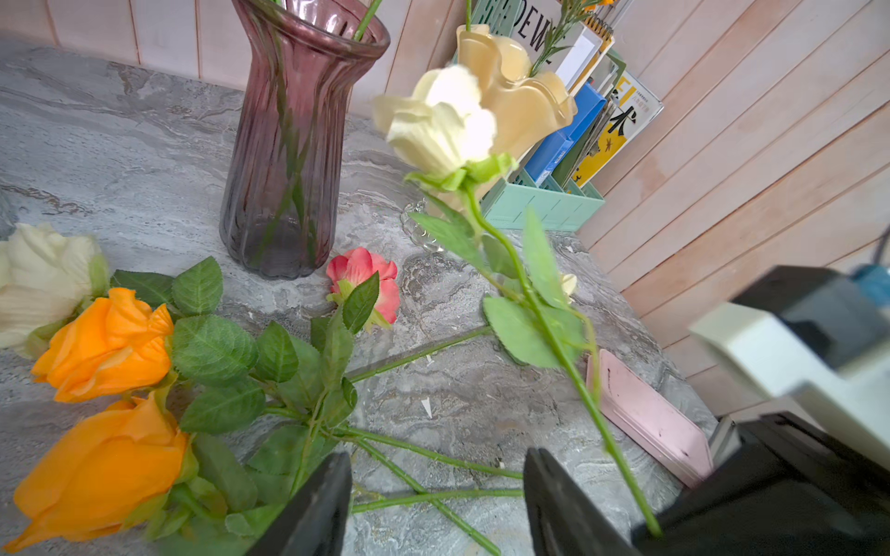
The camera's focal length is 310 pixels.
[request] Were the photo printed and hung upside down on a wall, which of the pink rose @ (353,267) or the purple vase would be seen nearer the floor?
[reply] the purple vase
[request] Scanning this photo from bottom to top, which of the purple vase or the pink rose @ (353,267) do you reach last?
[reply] the purple vase
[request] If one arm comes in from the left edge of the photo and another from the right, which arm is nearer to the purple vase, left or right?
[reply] left
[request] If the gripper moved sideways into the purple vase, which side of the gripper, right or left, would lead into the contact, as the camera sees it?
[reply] left
